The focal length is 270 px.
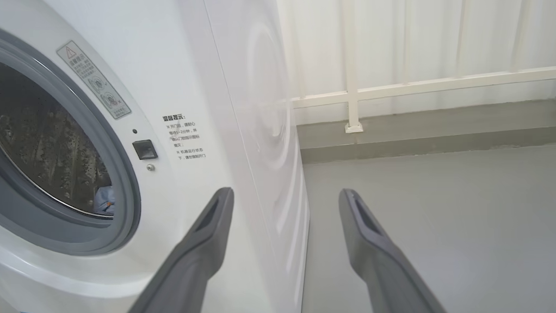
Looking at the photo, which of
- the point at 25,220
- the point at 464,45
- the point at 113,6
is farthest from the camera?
the point at 464,45

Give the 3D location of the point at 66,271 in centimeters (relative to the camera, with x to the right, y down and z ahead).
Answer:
(-37.4, 20.3, 44.5)

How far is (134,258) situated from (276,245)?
0.218 meters

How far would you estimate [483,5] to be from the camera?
95.8cm

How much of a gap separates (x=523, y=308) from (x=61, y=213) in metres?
0.903

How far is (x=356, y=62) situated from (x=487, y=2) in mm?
485

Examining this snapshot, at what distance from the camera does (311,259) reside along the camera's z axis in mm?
702

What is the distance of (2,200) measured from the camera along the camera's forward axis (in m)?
0.419

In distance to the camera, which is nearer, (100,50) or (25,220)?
(100,50)

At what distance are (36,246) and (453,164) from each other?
1190 mm

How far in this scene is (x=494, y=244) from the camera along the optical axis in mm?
631

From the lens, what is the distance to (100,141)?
11.70 inches

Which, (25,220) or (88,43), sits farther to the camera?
(25,220)

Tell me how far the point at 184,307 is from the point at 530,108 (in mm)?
1511

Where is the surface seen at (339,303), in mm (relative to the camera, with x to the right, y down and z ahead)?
(137, 331, 576)

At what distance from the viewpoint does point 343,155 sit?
1133 millimetres

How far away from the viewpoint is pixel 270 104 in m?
0.449

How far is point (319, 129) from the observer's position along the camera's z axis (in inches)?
51.64

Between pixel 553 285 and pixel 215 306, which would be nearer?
pixel 215 306

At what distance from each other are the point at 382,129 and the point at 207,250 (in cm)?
120.4

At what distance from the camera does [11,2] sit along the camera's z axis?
0.789ft

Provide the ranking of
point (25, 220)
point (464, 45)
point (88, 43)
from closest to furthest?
point (88, 43) → point (25, 220) → point (464, 45)

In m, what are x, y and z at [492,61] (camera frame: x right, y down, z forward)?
(0.828, -0.369, 1.032)
